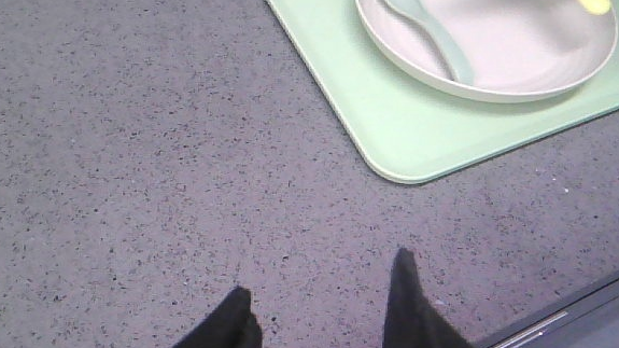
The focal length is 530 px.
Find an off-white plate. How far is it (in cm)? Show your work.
Position in the image: (532, 43)
Edges: (371, 37), (616, 37)
Span in the image = 616 - 371 = 245 px
Physical span ≈ 20.5 cm
Depth = focal length · physical span / span in the image = 530 · 20.5 / 245 = 44.3 cm
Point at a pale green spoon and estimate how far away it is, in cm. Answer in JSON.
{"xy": [412, 10], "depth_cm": 47.2}
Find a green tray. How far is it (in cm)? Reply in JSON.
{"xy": [414, 134], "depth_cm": 40.3}
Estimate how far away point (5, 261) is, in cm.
32.5
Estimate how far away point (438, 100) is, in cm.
42.3
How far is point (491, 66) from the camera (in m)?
0.45
